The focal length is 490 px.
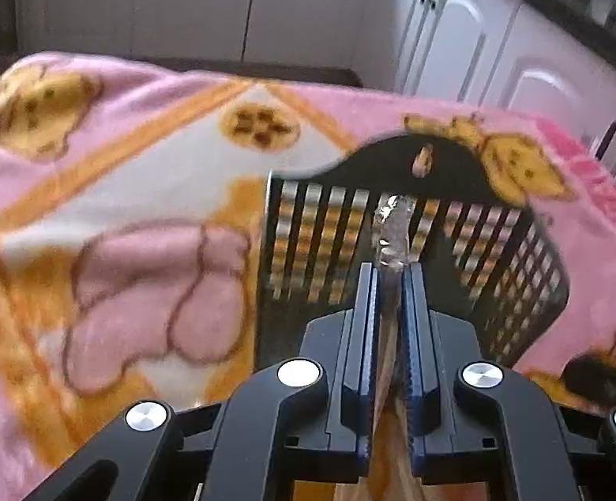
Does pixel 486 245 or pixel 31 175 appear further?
pixel 31 175

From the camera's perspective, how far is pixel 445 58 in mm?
1101

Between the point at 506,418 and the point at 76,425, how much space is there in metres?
0.282

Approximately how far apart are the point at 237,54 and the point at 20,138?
1.327 metres

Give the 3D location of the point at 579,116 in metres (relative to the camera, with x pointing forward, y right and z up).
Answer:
(0.687, 0.442, 0.210)

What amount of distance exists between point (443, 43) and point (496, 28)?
23.5 centimetres

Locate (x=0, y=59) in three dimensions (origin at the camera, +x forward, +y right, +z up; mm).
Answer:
(1150, -936, 497)

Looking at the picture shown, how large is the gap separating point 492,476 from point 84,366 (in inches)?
11.63

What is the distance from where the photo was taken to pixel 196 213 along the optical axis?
0.419 metres

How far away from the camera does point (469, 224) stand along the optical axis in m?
0.309

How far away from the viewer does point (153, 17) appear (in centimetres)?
147.0

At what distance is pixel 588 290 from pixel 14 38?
1751 mm

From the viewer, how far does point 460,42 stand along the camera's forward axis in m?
1.031

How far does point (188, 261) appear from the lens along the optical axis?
1.245ft

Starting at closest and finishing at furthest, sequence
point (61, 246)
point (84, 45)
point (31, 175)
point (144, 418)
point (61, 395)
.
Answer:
1. point (144, 418)
2. point (61, 395)
3. point (61, 246)
4. point (31, 175)
5. point (84, 45)

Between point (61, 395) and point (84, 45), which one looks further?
point (84, 45)

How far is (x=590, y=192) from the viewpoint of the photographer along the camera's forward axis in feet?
1.811

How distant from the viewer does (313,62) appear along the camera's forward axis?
1.705 meters

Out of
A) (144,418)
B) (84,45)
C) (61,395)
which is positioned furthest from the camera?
(84,45)

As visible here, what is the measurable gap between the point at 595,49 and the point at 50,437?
0.824 m

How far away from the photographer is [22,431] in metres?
0.256

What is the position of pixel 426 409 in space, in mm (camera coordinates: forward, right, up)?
(77, 19, -27)

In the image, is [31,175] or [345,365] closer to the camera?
[345,365]
